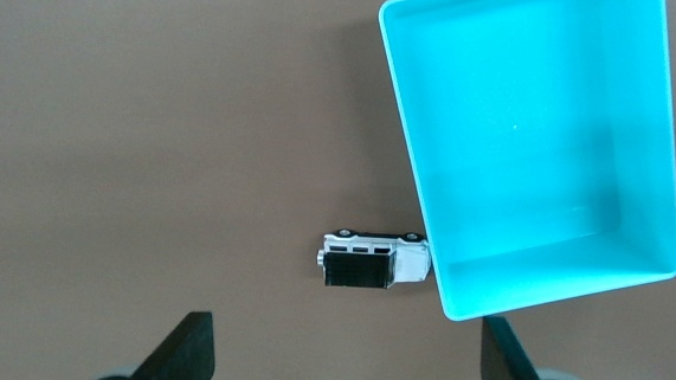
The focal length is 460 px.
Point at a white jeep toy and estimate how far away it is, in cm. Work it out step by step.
Position in the image: (372, 259)
Edge pixels: (373, 288), (375, 234)
Span in pixels = √((375 − 373)² + (288 − 234)²) = 54 px
Real span ≈ 6.2 cm
Depth = focal length × real span / span in pixels = 460 × 6.2 / 54 = 52.8 cm
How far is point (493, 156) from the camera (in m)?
0.526
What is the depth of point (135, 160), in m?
0.530
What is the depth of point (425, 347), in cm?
59.4
